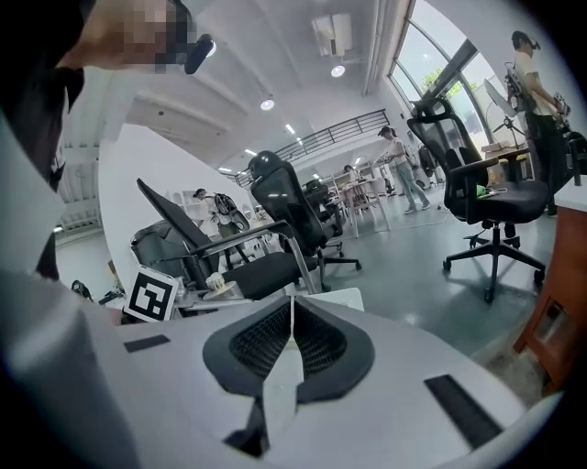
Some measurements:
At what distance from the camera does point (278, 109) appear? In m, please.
The camera is 5.103m from point (278, 109).

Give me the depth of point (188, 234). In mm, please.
It's about 394mm away.

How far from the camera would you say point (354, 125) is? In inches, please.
Somewhere near 184.1in.

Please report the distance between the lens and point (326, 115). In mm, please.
4855mm or so.

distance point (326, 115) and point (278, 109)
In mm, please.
The distance is about 2217mm.

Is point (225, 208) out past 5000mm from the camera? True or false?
False.

